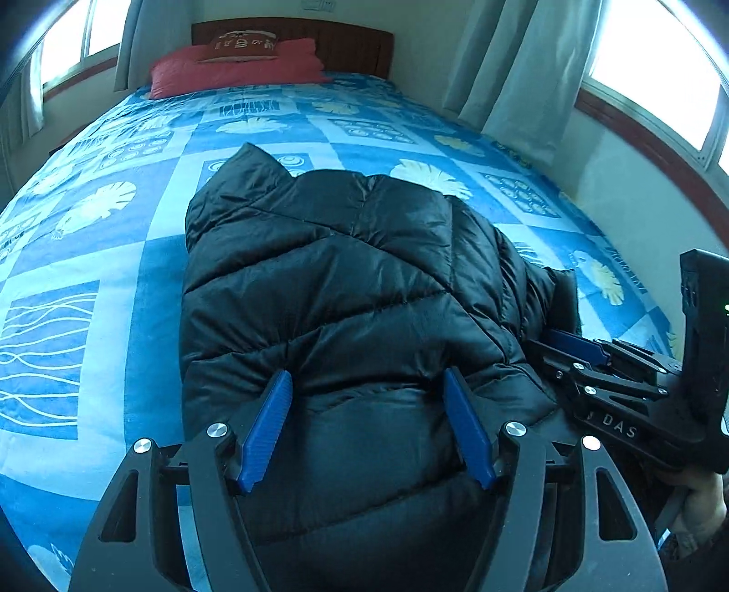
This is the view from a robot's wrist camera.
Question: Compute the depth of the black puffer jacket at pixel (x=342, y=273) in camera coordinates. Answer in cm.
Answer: about 12.6 cm

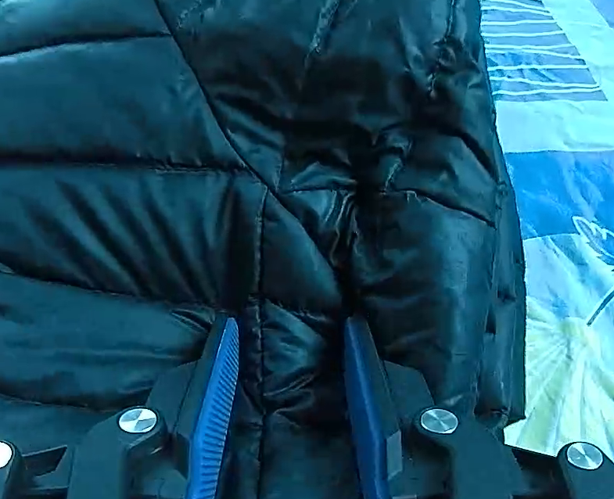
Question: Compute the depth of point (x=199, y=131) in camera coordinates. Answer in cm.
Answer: about 14.2 cm

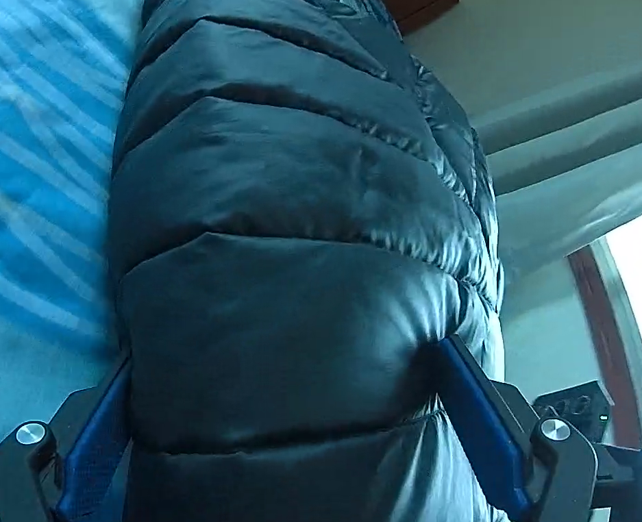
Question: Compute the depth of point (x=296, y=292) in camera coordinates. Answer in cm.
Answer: about 10.3 cm

